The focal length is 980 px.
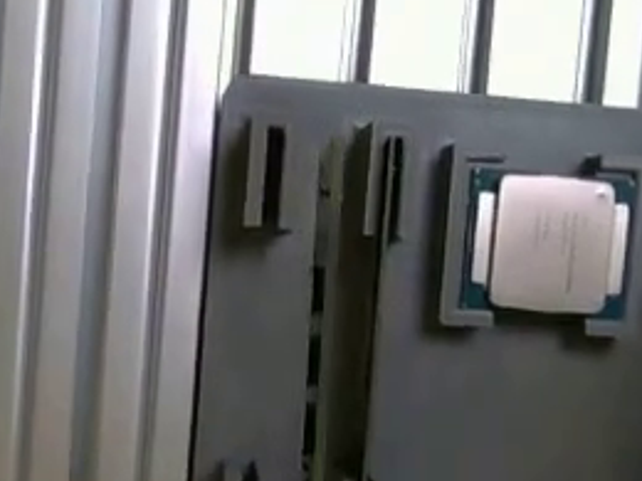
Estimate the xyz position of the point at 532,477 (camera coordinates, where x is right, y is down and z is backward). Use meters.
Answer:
(0.070, 0.079, -0.326)

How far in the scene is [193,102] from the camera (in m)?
0.322

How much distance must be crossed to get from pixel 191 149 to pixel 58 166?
0.044 metres

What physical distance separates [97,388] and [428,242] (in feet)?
0.389

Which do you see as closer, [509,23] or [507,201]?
[507,201]

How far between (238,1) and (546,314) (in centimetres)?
14.5

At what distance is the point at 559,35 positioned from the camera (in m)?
0.340

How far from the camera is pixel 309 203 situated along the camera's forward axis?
319mm

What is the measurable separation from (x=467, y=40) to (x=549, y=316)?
96 mm

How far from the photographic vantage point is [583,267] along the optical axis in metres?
0.316

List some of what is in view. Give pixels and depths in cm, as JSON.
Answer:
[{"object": "square silver processor chip", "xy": [549, 245], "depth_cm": 31.4}, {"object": "ram", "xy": [319, 356], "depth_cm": 31.7}]

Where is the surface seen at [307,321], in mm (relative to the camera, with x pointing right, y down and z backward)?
(-5, 27, -317)

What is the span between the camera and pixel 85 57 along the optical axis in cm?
31.8

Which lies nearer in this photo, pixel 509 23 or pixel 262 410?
pixel 262 410

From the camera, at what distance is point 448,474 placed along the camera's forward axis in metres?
0.322

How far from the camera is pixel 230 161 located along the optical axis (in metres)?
0.318

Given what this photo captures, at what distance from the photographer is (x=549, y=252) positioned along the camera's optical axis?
0.314 meters
